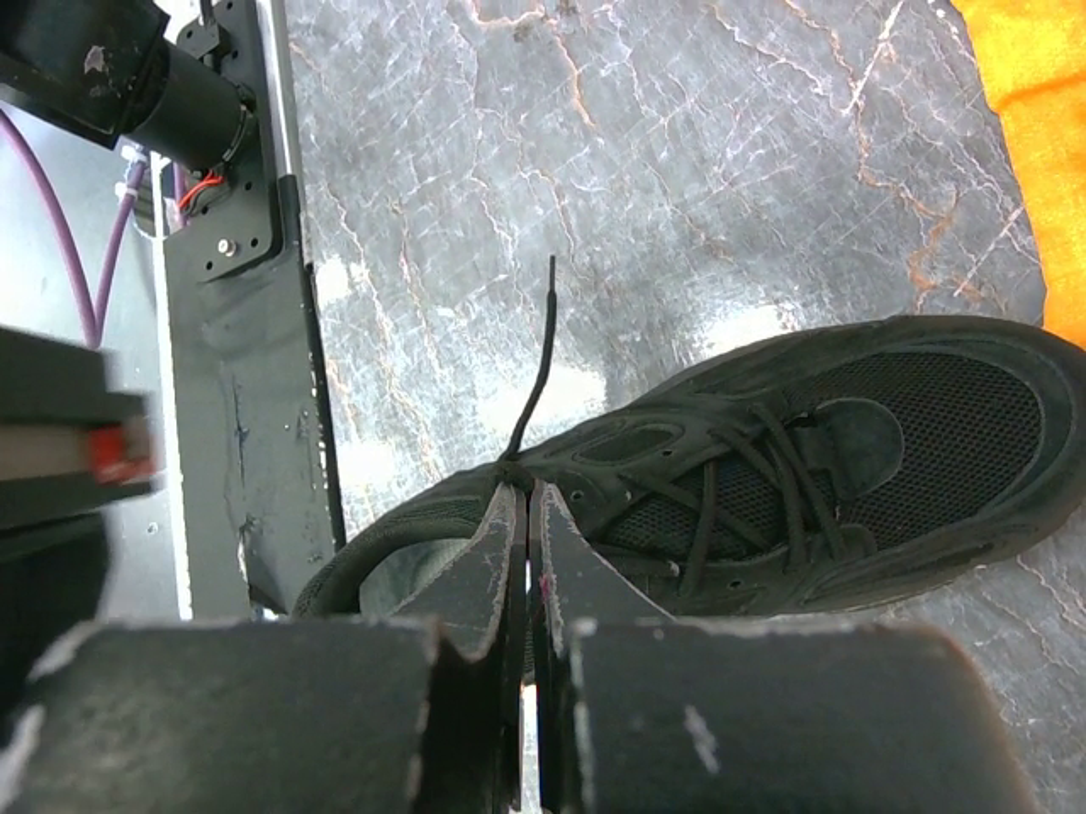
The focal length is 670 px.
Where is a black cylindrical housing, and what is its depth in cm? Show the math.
Location: (194, 114)
Endpoints: (168, 157), (211, 71)
Apparent size = √((211 − 168)² + (157 − 71)²) = 96 px
True size ≈ 5.8 cm
Distance = focal length × true size / apparent size = 670 × 5.8 / 96 = 40.5 cm
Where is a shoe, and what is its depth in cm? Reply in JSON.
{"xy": [842, 467], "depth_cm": 19.1}
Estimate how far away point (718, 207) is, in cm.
29.4
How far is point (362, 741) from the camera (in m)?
0.031
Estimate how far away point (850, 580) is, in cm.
19.8
